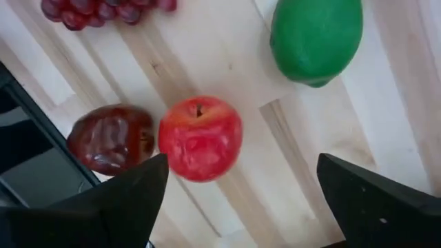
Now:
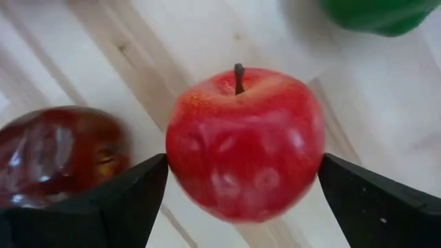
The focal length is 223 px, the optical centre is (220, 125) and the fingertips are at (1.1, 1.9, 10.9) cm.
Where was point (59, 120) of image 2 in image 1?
[118, 114]
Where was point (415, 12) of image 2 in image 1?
[320, 80]
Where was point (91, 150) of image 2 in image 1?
[138, 132]
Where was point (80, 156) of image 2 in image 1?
[132, 135]
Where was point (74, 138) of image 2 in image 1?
[128, 125]
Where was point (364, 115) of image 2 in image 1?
[304, 123]
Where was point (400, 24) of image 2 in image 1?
[316, 84]
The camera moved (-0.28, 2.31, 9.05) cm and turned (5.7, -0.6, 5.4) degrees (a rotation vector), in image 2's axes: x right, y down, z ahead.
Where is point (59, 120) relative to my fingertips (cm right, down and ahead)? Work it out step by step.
Same point in image 1: (118, 114)
Lens distortion: small
Without the rotation = (118, 114) rotated by (-5.7, 0.6, -5.4) degrees = (121, 146)
Parallax in x = 121 - 59 = 62 px
Pixels from centre = 121 - 220 = -99 px
Depth = (focal length × move right - pixels from centre × move ahead) / parallax = (223 × (-0.28) - (-99) × 9.05) / 62 = (-62.44 - (-895.95)) / 62 = 833.51 / 62 = 13.4 cm
Right of the camera = (x - centre x) × depth / focal length = (59 - 220) × 13.4 / 223 = -9.7 cm
Down from the camera = (y - centre y) × depth / focal length = (120 - 125) × 13.4 / 223 = -0.3 cm
From the fingertips = (right, down, depth) - fingertips = (-9.7, -0.3, 13.4) - (1.1, 1.9, 10.9) = (-10.8, -2.2, 2.5) cm
Is that point where the fingertips would close? no
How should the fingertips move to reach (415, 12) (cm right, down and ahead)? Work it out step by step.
Same point in image 1: (320, 80)
Lens distortion: small
Without the rotation = (320, 80) rotated by (-5.7, 0.6, -5.4) degrees = (317, 93)
Parallax in x = 317 - 415 = -98 px
Pixels from centre = 317 - 220 = 97 px
Depth = (focal length × move right - pixels from centre × move ahead) / parallax = (223 × (-0.28) - 97 × 9.05) / (-98) = (-62.44 - 877.85) / (-98) = -940.29 / (-98) = 9.6 cm
Right of the camera = (x - centre x) × depth / focal length = (415 - 220) × 9.6 / 223 = 8.4 cm
Down from the camera = (y - centre y) × depth / focal length = (12 - 125) × 9.6 / 223 = -4.9 cm
From the fingertips = (right, down, depth) - fingertips = (8.4, -4.9, 9.6) - (1.1, 1.9, 10.9) = (7.3, -6.8, -1.3) cm
Is that point where the fingertips would close? no
